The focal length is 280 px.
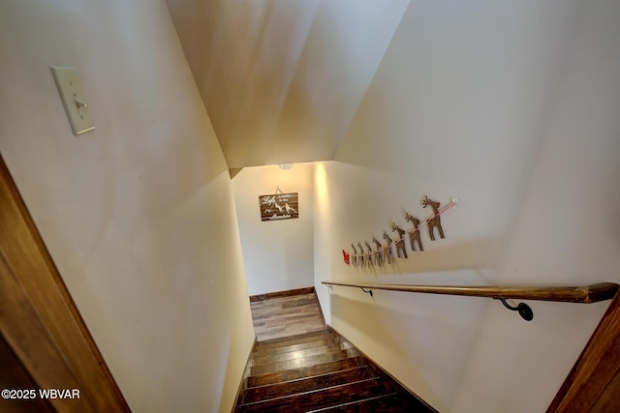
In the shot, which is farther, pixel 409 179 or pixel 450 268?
pixel 409 179

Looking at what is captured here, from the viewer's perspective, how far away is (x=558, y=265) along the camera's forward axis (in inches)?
26.1

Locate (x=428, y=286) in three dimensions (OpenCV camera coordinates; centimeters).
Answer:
(48, 32, 111)

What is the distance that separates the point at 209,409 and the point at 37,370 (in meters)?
1.16

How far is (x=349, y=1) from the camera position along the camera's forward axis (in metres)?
1.39

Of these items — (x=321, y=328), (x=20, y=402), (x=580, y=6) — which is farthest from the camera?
(x=321, y=328)

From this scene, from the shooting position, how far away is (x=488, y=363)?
3.13ft

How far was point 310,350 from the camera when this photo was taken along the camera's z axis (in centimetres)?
310

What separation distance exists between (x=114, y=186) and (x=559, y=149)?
3.47 ft

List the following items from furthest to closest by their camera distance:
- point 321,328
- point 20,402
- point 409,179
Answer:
point 321,328, point 409,179, point 20,402

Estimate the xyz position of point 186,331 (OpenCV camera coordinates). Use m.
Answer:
(-0.50, 0.51, 1.12)

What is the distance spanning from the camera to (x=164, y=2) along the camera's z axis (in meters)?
1.23

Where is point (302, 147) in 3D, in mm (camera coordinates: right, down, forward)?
(-66, -533, 2500)

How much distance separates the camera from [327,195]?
3379mm

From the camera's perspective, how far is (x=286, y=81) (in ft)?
5.90

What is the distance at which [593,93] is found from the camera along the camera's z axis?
0.54 m

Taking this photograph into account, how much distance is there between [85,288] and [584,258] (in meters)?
1.05

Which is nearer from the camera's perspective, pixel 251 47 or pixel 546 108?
pixel 546 108

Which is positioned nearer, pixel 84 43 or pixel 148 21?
pixel 84 43

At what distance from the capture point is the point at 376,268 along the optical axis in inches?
77.5

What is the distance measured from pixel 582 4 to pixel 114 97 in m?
1.09

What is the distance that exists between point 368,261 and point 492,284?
1266 millimetres

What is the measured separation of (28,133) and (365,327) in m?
2.40
